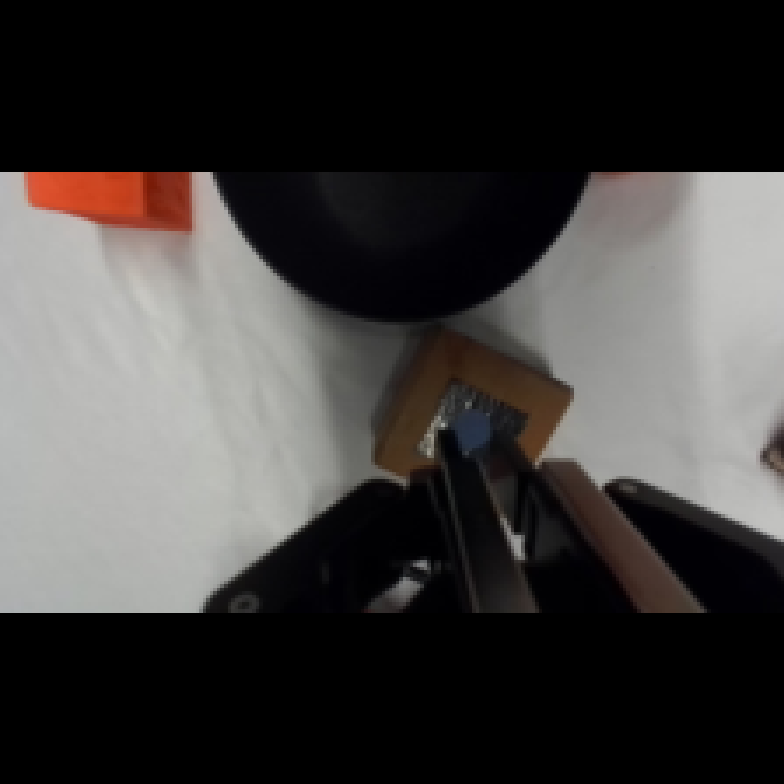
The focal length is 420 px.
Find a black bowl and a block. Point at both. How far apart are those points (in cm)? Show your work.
Black bowl: pixel (376, 246), depth ~ 25.5 cm
Block: pixel (141, 201), depth ~ 20.6 cm
Offset across the image ~ 11.2 cm
Depth offset = 25.5 - 20.6 = 4.9 cm
Straight-line distance = sqrt(offset across the image**2 + depth offset**2) = sqrt(11.2**2 + 4.9**2) = 12.2 cm
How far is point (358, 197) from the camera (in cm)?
25.0
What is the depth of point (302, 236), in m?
0.23
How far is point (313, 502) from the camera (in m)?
0.29
